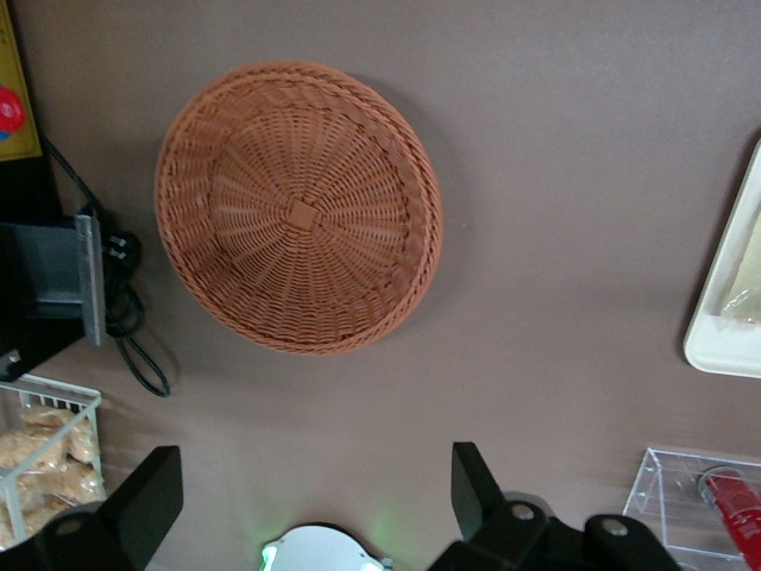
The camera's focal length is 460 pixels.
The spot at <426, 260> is 5.7 centimetres above the table.
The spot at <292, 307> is 1.7 centimetres above the table.
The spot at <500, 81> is 0.0 centimetres above the table.
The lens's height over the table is 48.0 centimetres.
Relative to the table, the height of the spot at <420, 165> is 5.6 centimetres.
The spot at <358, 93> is 5.4 centimetres above the table.
